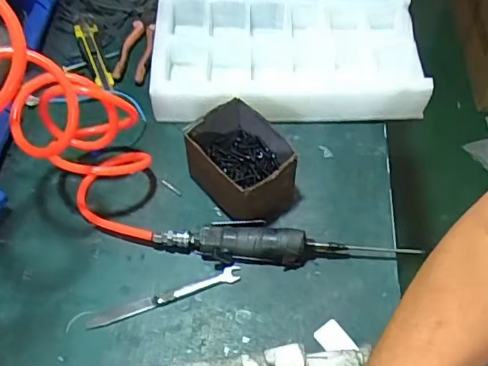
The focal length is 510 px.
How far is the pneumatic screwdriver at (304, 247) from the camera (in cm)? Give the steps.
Edge pixels: (154, 234), (425, 254)
Actual span across the line of sight ≈ 37.7 cm
Apparent span = √((425 - 154)² + (254 - 234)²) = 272 px
Distance = focal length × actual span / apparent span = 510 × 37.7 / 272 = 70.7 cm
